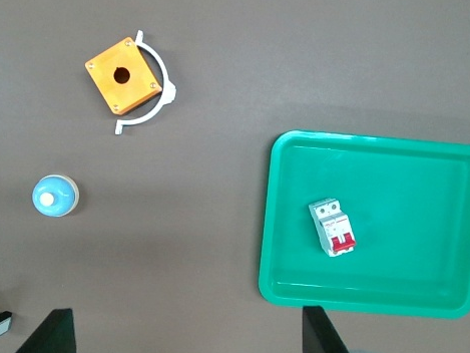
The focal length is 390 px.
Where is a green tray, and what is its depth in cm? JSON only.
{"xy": [415, 197], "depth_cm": 58.9}
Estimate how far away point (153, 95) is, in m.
0.566
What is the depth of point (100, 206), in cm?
59.2
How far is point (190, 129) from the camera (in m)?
0.581
